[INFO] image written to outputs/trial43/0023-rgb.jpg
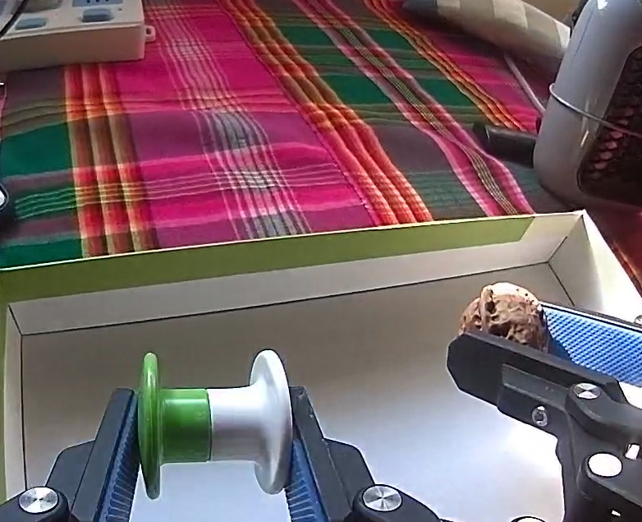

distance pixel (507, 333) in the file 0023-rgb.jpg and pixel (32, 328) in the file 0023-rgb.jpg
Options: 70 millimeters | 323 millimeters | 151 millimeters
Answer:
151 millimeters
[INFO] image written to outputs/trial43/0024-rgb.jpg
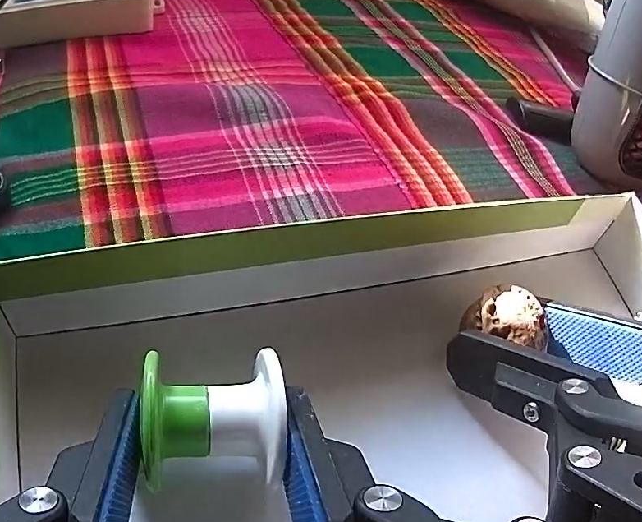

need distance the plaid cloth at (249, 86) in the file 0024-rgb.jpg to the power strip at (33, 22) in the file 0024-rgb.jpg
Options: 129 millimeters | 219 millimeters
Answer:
129 millimeters
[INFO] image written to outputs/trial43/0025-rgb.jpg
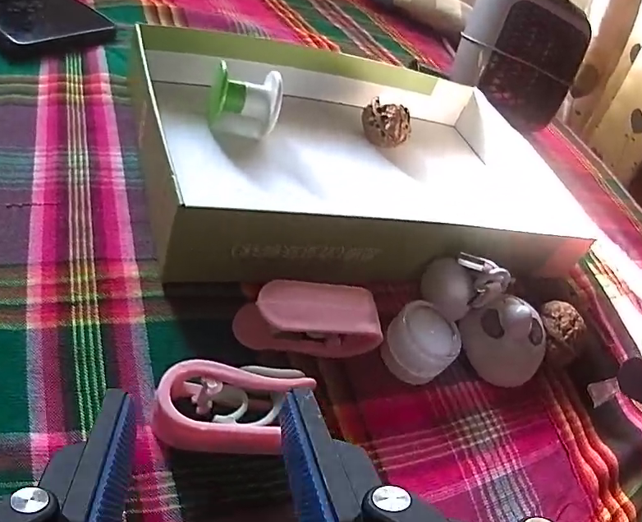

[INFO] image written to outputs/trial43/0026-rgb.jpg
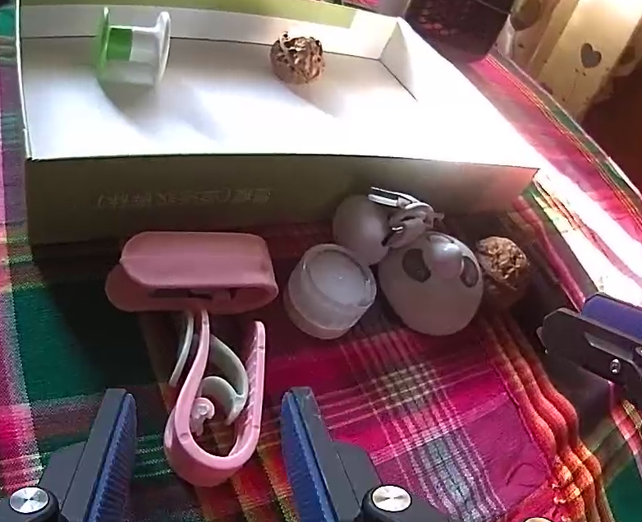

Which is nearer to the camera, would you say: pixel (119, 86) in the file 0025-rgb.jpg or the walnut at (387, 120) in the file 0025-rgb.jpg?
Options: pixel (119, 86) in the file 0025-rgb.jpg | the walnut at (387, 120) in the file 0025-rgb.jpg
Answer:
pixel (119, 86) in the file 0025-rgb.jpg
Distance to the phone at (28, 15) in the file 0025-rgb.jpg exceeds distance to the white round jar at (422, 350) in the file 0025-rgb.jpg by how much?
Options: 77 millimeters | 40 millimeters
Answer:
77 millimeters
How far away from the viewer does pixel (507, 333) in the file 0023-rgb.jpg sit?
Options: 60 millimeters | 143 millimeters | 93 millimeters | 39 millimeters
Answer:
143 millimeters
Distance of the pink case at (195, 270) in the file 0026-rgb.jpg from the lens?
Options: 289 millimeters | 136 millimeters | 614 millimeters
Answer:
136 millimeters
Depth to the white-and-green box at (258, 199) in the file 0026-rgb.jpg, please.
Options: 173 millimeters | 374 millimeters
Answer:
173 millimeters
